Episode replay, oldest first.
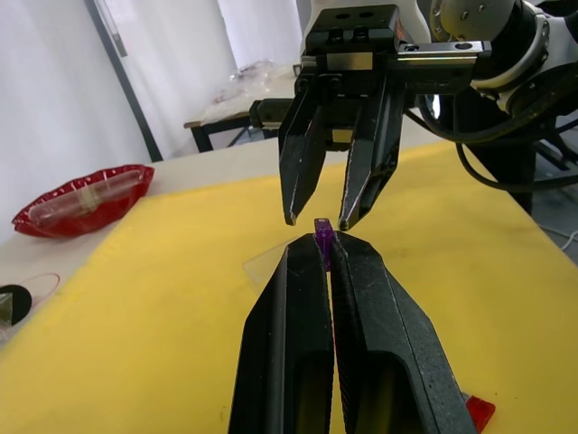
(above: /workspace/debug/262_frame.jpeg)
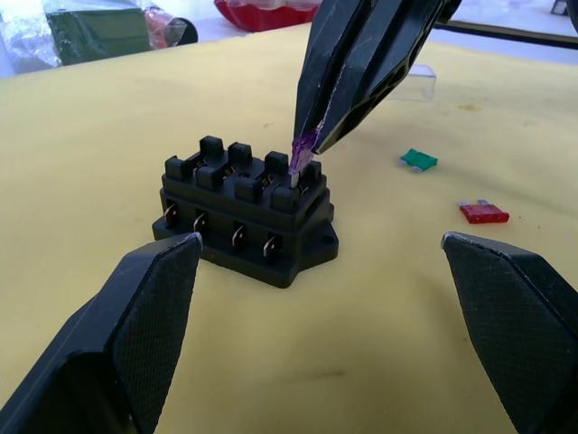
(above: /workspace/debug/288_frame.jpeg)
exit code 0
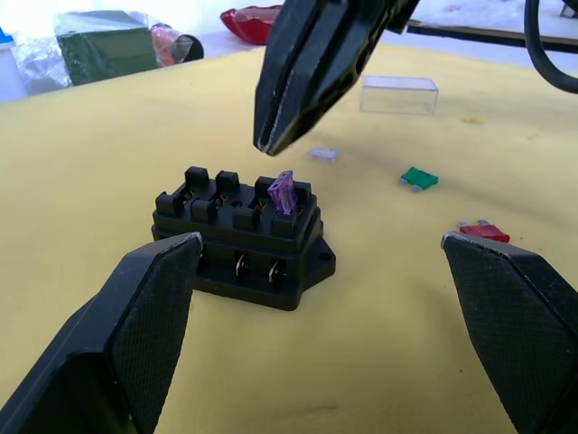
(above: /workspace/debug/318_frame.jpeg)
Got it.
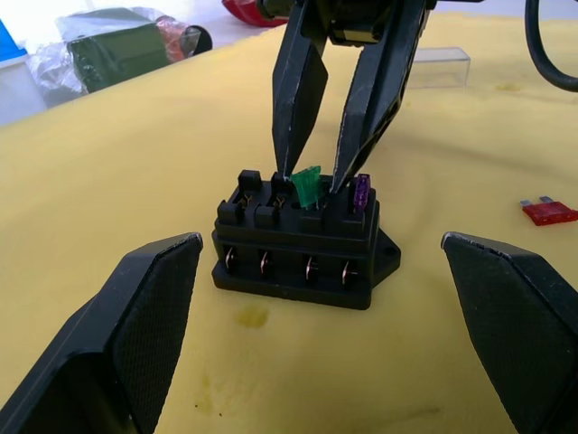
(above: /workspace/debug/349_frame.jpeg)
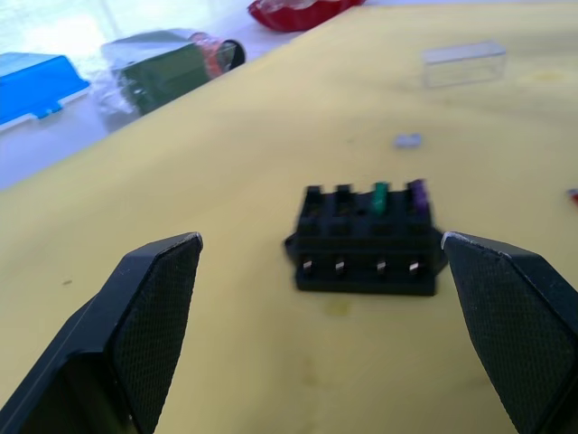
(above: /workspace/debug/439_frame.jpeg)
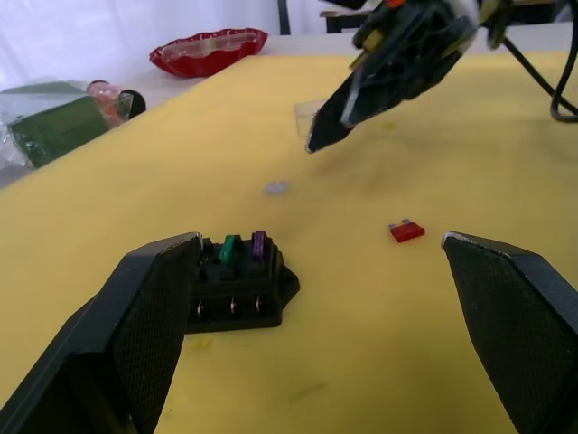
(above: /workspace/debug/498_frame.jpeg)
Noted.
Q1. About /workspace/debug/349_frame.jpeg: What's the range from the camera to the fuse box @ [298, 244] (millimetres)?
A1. 135 millimetres.

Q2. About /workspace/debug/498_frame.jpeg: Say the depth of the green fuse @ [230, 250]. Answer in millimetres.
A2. 186 millimetres.

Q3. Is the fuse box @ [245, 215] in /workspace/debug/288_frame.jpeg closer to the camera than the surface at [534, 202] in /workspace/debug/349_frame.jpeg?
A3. Yes.

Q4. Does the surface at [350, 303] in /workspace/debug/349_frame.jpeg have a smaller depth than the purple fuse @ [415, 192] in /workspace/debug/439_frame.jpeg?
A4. Yes.

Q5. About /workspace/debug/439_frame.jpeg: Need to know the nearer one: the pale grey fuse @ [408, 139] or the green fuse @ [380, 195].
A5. The green fuse.

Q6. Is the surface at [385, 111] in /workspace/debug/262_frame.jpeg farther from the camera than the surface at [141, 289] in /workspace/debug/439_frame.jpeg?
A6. Yes.

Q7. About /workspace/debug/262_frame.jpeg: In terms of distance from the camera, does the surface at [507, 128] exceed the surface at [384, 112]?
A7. Yes.

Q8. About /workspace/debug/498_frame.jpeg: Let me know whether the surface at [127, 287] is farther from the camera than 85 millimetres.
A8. No.

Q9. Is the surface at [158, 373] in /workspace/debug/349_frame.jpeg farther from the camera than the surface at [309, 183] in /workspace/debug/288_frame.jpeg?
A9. No.

